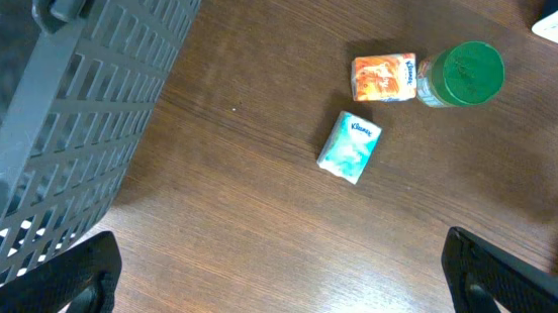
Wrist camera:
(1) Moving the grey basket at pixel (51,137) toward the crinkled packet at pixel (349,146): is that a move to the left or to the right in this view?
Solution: Right.
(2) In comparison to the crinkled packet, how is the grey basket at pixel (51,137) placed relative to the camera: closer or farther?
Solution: Closer.
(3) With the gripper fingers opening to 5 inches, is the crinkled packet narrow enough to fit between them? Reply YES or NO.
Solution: YES.
